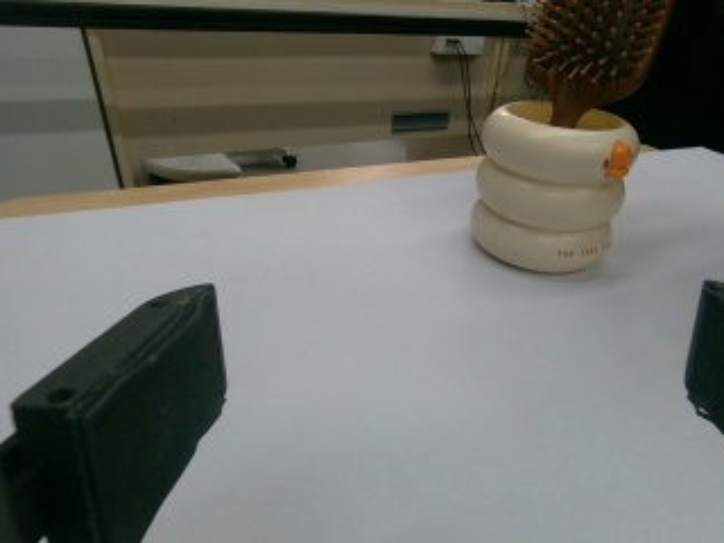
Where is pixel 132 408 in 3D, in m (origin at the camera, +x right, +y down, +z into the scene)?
(-0.029, 0.018, 0.066)

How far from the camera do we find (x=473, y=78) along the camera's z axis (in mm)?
1573

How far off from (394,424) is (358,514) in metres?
0.04

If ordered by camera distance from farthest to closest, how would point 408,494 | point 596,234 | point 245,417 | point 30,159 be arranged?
1. point 30,159
2. point 596,234
3. point 245,417
4. point 408,494

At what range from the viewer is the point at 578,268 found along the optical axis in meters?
0.32

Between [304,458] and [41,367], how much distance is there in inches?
5.36

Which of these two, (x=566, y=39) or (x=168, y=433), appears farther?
(x=566, y=39)

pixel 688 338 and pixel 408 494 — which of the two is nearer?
pixel 408 494

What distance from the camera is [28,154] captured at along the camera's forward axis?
122.2 cm

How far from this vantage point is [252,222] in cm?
38.2

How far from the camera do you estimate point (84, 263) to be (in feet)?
1.05

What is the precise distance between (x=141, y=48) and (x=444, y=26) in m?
0.74

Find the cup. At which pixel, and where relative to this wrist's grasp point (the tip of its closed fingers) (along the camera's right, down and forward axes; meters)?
[548,193], offset (0.096, -0.055, 0.184)

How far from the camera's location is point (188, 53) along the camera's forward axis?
4.162 feet

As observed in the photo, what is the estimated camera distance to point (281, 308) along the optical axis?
0.938 ft

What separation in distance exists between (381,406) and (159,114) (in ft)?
4.33

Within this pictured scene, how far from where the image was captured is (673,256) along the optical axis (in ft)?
1.16

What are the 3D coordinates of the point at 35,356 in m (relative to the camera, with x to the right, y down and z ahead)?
(-0.156, 0.041, 0.247)
